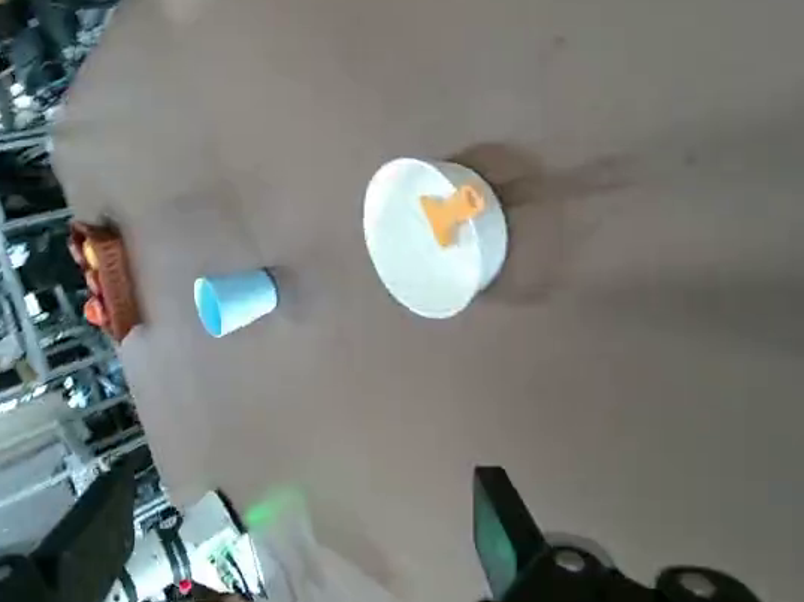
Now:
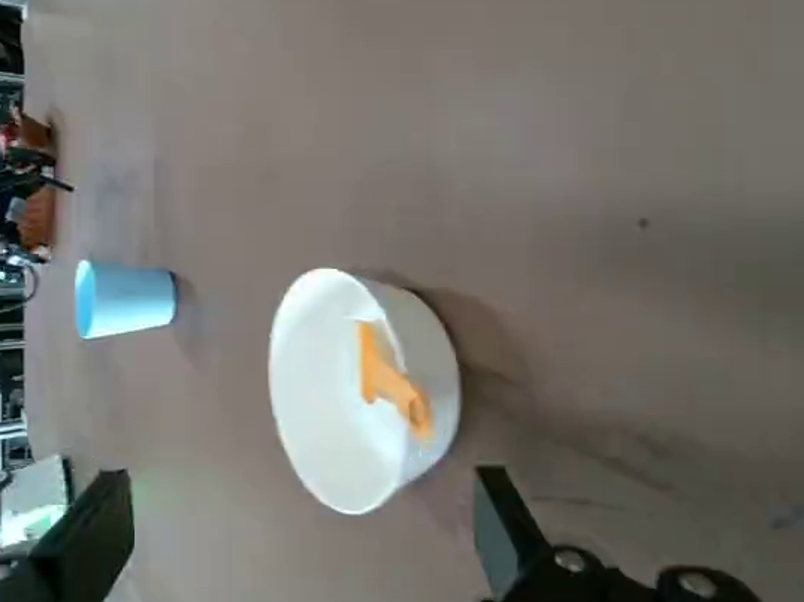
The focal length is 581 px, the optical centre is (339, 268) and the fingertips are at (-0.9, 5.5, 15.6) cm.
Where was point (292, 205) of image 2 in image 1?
[344, 155]
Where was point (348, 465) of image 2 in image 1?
[440, 287]
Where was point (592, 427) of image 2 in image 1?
[584, 174]
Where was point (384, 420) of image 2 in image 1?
[460, 257]
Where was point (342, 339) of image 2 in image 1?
[413, 215]
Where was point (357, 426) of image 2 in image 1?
[441, 266]
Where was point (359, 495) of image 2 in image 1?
[455, 297]
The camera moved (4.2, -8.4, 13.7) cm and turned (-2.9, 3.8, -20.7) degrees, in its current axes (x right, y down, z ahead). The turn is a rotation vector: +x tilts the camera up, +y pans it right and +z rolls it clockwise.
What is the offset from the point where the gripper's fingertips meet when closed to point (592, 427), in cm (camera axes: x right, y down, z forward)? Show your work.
Match in image 1: (584, 174)
Lens distortion: small
Corrected for the turn = (584, 174) rotated by (2.9, -3.8, 20.7) degrees = (564, 231)
Parallax in y = 231 - 427 = -196 px
Pixels from centre = 231 - 268 = -37 px
Depth = (focal length · move down - pixels from centre · move ahead) / parallax = (581 · (-8.4) - (-37) · 13.7) / (-196) = (-4880.4 - (-506.9)) / (-196) = -4373.5 / (-196) = 22.3 cm
Right of the camera = (x - centre x) · depth / focal length = (592 - 339) · 22.3 / 581 = 9.7 cm
Down from the camera = (y - centre y) · depth / focal length = (427 - 268) · 22.3 / 581 = 6.1 cm
Offset = (right, down, depth) - fingertips = (9.7, 6.1, 22.3) - (-0.9, 5.5, 15.6) = (10.6, 0.6, 6.7) cm
If I closed now, would that point be between the fingertips? no
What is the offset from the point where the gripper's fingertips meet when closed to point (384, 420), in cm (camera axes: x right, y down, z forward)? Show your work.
Match in image 1: (460, 257)
Lens distortion: small
Corrected for the turn = (460, 257) rotated by (2.9, -3.8, 20.7) degrees = (422, 265)
Parallax in y = 265 - 420 = -155 px
Pixels from centre = 265 - 268 = -3 px
Depth = (focal length · move down - pixels from centre · move ahead) / parallax = (581 · (-8.4) - (-3) · 13.7) / (-155) = (-4880.4 - (-41.1)) / (-155) = -4839.3 / (-155) = 31.2 cm
Right of the camera = (x - centre x) · depth / focal length = (384 - 339) · 31.2 / 581 = 2.4 cm
Down from the camera = (y - centre y) · depth / focal length = (420 - 268) · 31.2 / 581 = 8.2 cm
Offset = (right, down, depth) - fingertips = (2.4, 8.2, 31.2) - (-0.9, 5.5, 15.6) = (3.3, 2.7, 15.6) cm
If I closed now, would that point be between the fingertips? no
